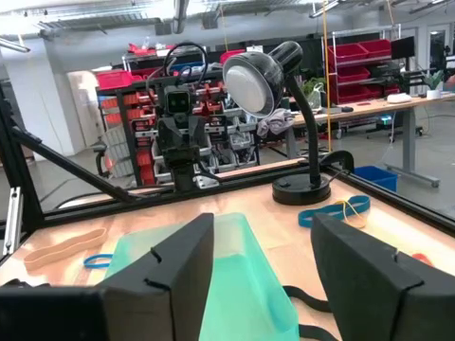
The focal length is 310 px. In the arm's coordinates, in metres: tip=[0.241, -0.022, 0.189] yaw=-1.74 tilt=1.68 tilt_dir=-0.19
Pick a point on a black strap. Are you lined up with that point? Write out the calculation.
Black strap: pixel (297, 292)
Spot straight below the gripper: below the picture
Offset right in the picture ≈ 0.039 m
Offset up in the picture ≈ 0.221 m
Picture right, in the arm's axes = (cos(yaw), sin(yaw)) = (cos(-1.74), sin(-1.74)) = (-0.168, -0.986)
Picture up, in the arm's axes = (-sin(yaw), cos(yaw)) = (0.986, -0.168)
Move = offset right * picture right + offset up * picture up = 0.039 * (-0.168, -0.986) + 0.221 * (0.986, -0.168) = (0.211, -0.076) m
New position = tip + move = (0.241, -0.022) + (0.211, -0.076) = (0.452, -0.098) m
Distance to move = sqrt(0.211^2 + (-0.076)^2) = 0.224 m
Lined up (within 0.02 m)? 0.224 >= 0.02, so no
